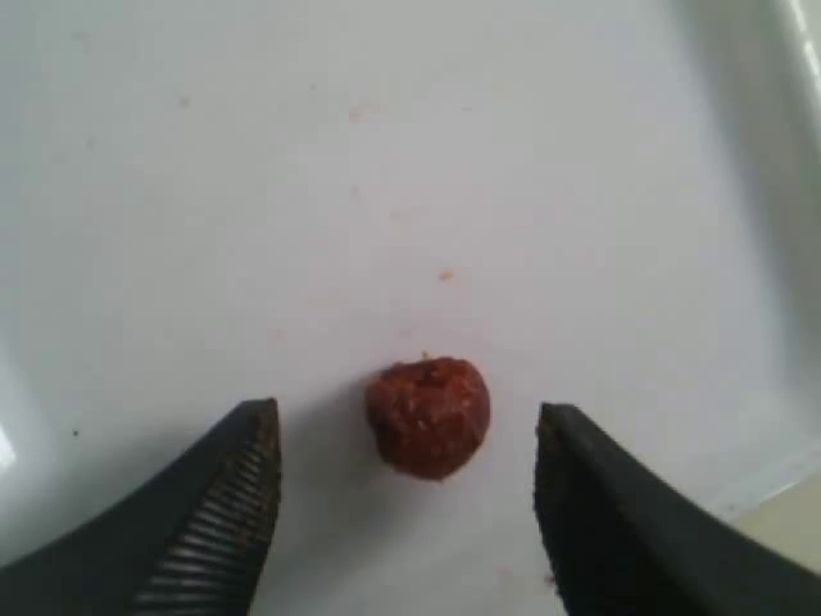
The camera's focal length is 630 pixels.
measured depth of the loose date (cm)	12
